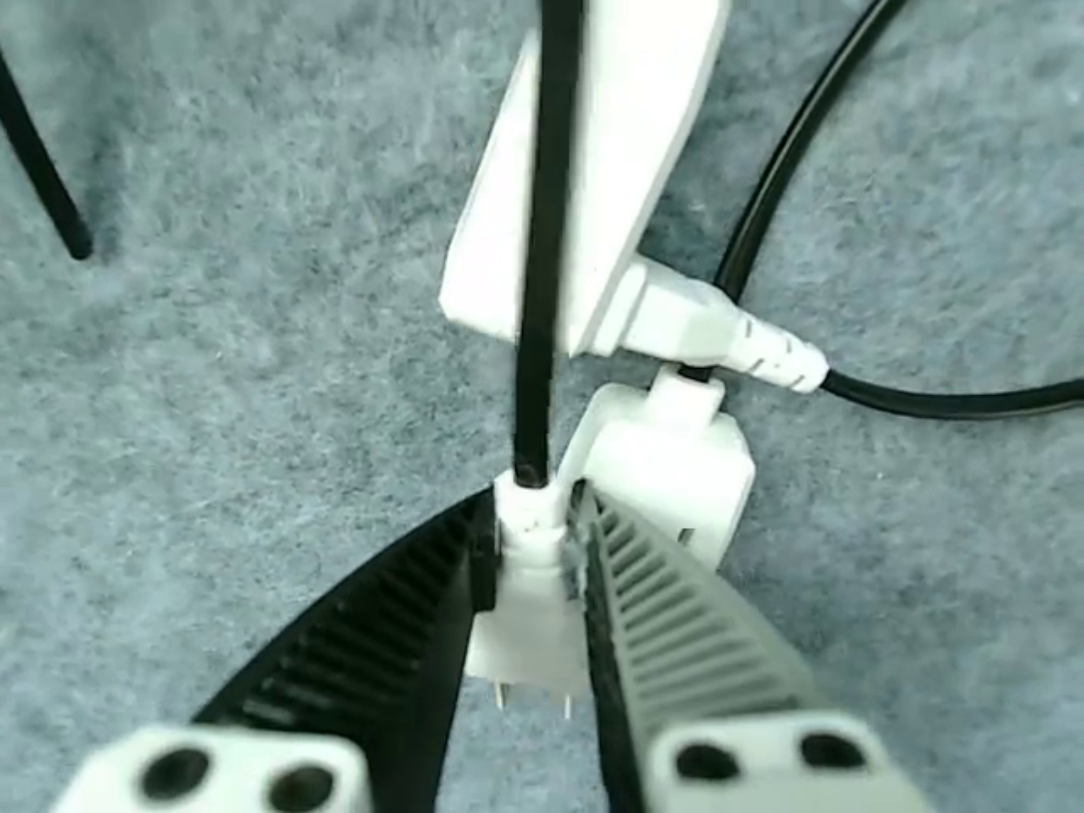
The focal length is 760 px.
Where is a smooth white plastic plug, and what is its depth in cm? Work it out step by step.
Position in the image: (661, 449)
Endpoints: (591, 401), (748, 495)
Apparent span = √((748 - 591)² + (495 - 401)²) = 183 px
Actual span ≈ 3.0 cm
Distance = focal length · actual span / apparent span = 760 · 3.0 / 183 = 12.5 cm
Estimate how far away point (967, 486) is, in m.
0.141
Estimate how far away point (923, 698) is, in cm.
17.0
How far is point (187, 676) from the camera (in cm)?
17.4
